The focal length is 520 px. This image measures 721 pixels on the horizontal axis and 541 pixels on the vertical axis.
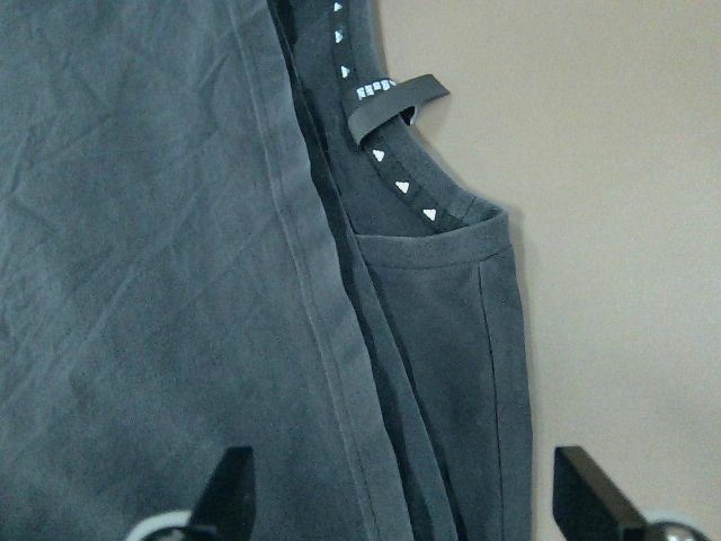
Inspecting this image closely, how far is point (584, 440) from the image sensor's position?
214 mm

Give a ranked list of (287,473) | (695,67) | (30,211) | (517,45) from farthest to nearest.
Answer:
(30,211) → (517,45) → (695,67) → (287,473)

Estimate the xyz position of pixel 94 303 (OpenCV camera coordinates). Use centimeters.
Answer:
(-15.1, 2.0, 29.4)

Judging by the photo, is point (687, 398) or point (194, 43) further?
point (194, 43)

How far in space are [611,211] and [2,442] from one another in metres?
0.334

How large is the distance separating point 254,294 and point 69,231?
0.441 feet

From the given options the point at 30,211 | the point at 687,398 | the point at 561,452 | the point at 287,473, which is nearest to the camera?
the point at 561,452

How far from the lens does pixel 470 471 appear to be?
8.87 inches

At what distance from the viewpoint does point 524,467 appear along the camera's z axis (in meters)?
0.218

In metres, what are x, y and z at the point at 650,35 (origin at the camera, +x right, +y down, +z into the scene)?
(0.152, -0.123, 0.273)

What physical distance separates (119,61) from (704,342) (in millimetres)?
367

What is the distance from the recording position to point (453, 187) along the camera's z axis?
0.261 metres

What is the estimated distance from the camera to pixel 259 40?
12.16 inches

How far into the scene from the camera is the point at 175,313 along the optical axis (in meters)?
0.279

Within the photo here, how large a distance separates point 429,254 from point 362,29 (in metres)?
0.150

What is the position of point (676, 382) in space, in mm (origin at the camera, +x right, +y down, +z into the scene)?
(128, 46, 211)

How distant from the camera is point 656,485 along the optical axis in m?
0.201

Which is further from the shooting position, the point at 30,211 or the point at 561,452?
the point at 30,211

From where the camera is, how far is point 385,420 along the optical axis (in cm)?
23.3

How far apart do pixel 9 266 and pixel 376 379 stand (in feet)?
0.793

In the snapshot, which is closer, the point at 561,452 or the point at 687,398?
the point at 561,452

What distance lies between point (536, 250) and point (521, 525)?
12.0 centimetres

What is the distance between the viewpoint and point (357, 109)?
28.0 cm
